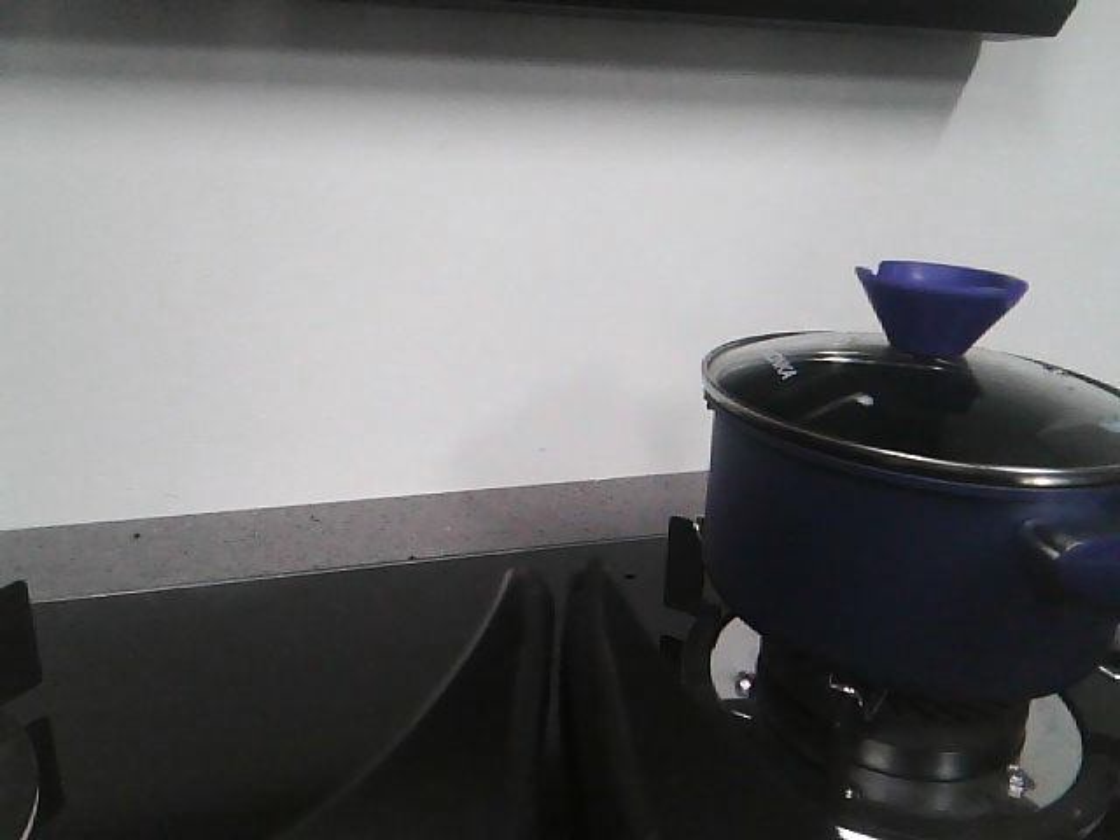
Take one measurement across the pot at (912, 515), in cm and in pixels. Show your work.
Real size ≈ 16.3 cm
Edge pixels: (911, 263), (911, 692)
Apparent size = 692 - 263 = 429 px
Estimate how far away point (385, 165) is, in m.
0.51
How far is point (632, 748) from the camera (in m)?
0.07
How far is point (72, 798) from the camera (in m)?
0.32
